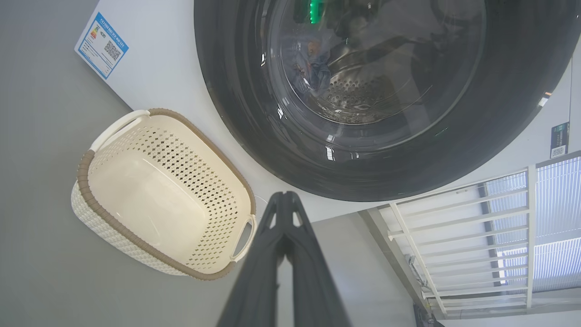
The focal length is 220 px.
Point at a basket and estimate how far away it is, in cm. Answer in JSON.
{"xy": [162, 198], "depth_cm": 47.3}
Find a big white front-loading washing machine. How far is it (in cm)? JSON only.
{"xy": [388, 130], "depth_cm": 37.6}
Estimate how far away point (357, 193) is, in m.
0.40
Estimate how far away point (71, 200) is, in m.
0.34
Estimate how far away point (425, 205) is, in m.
1.37
